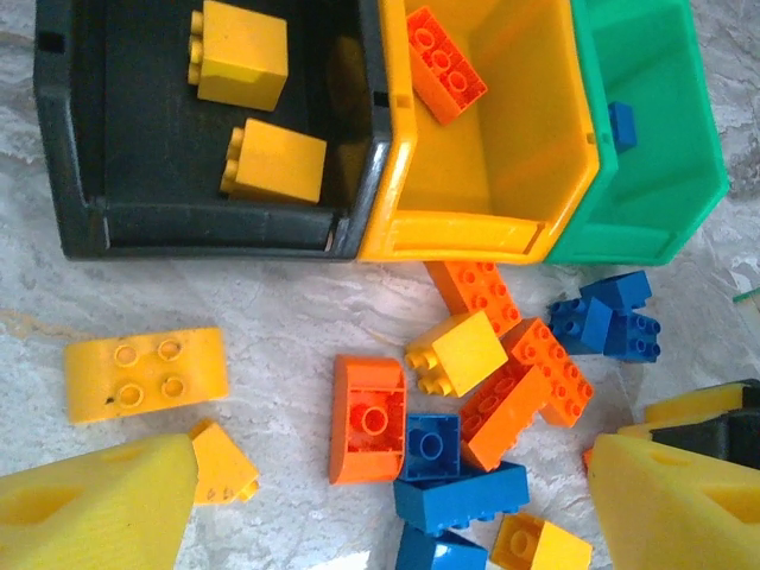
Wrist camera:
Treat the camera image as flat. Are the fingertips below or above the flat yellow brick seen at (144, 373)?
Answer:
below
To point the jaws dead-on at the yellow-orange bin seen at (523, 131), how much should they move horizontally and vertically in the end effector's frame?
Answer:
7.9 cm to the right, then 3.5 cm up
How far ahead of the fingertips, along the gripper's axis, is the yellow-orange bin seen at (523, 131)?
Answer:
22.5 cm
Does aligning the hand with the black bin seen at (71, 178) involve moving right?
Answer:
no
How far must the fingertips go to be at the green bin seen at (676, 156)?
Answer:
32.3 cm
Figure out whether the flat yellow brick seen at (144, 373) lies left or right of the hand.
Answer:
left
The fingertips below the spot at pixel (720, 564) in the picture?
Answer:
no
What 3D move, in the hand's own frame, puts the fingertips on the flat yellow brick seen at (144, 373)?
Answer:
10.0 cm to the left, then 4.2 cm down, then 8.4 cm forward
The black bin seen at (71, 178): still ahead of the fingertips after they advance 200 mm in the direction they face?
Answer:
no
